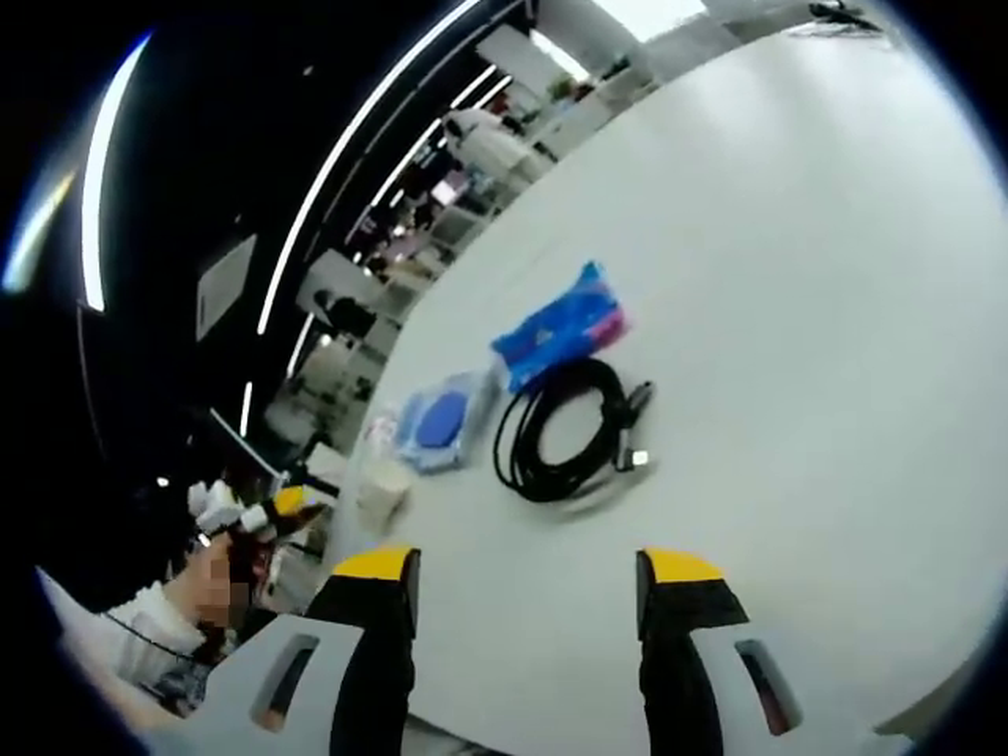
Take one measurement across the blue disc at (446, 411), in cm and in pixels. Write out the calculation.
Physical size ~ 7.7 cm
Edges: (428, 448), (456, 391)
Size in pixels = sqrt((456 - 428)**2 + (448 - 391)**2) = 64 px
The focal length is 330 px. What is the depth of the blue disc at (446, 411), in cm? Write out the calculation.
Distance = focal length * physical size / size in pixels = 330 * 7.7 / 64 = 39.7 cm
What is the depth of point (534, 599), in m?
0.179
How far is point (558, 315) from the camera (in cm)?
30.0
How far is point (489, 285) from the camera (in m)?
0.592
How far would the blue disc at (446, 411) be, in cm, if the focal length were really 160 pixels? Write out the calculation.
Distance = focal length * physical size / size in pixels = 160 * 7.7 / 64 = 19.2 cm
